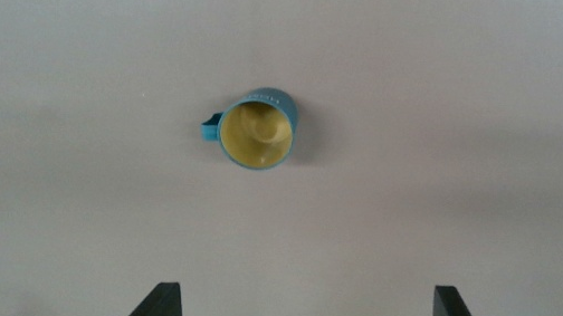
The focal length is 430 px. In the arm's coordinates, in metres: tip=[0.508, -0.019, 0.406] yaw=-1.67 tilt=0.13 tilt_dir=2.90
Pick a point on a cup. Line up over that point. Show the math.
Cup: at (257, 128)
Going straight down, the gripper lands at: (333, 106)
Offset right in the image ≈ -0.100 m
Offset up in the image ≈ -0.027 m
Image right, in the arm's axes = (cos(yaw), sin(yaw)) = (cos(-1.67), sin(-1.67)) = (-0.099, -0.995)
Image up, in the arm's axes = (-sin(yaw), cos(yaw)) = (0.995, -0.099)
Move = offset right * image right + offset up * image up = -0.100 * (-0.099, -0.995) + (-0.027) * (0.995, -0.099) = (-0.017, 0.102) m
New position = tip + move = (0.508, -0.019) + (-0.017, 0.102) = (0.491, 0.083) m
Distance to move = sqrt((-0.017)^2 + 0.102^2) = 0.103 m
Lined up to begin with (within 0.02 m)? 0.103 >= 0.02, so no
